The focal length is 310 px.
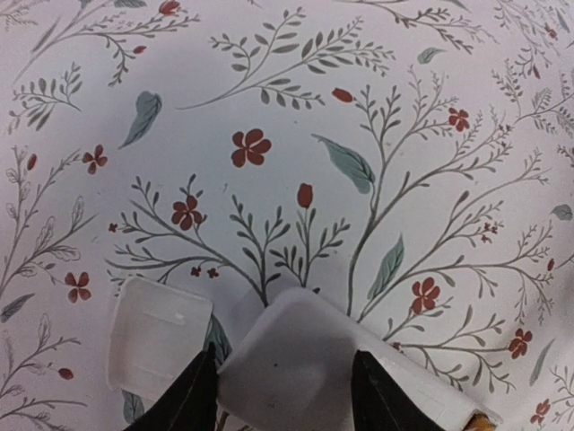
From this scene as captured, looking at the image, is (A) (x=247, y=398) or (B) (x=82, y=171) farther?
(B) (x=82, y=171)

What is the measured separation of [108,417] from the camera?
9.7 cm

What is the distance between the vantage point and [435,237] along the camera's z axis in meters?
0.12

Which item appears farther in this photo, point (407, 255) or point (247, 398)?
point (407, 255)

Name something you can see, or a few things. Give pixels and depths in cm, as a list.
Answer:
- small white panel (157, 345): 10.4 cm

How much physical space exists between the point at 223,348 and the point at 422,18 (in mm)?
197

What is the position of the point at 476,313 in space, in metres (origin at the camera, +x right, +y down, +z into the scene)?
(0.090, 0.048, 0.119)

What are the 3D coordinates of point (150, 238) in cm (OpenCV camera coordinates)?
(-5.2, 1.1, 11.1)

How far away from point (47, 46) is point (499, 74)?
0.871 ft

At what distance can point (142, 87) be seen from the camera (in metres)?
0.12

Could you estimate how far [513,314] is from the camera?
4.73 inches

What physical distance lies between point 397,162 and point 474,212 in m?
0.05

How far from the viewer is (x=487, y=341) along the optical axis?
0.384 feet

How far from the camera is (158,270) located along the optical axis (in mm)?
110

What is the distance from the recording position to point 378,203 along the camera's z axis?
12.2cm

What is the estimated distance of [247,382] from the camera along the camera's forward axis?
0.292ft

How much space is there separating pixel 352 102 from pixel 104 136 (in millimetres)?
110
